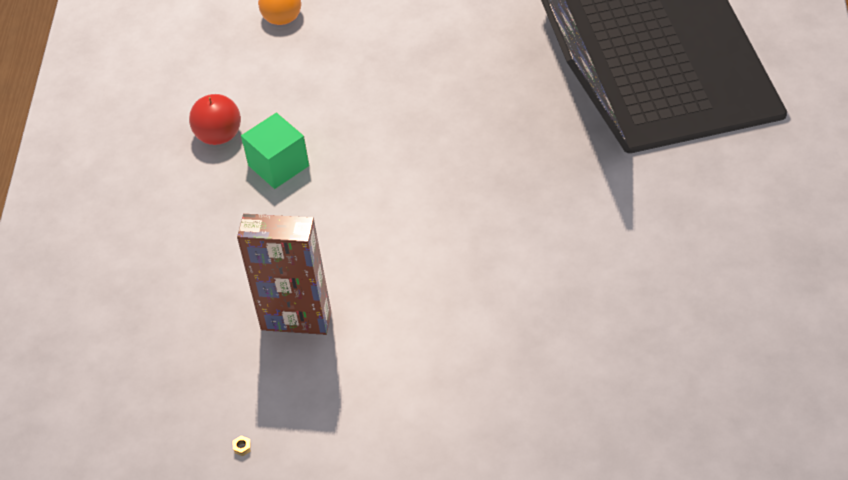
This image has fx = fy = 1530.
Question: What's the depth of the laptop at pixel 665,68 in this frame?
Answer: Approx. 2.16 m.

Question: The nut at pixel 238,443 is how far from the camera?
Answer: Approx. 1.82 m.

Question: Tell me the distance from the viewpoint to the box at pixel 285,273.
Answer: Approx. 1.83 m.

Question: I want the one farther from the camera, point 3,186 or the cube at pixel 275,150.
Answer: Point 3,186.

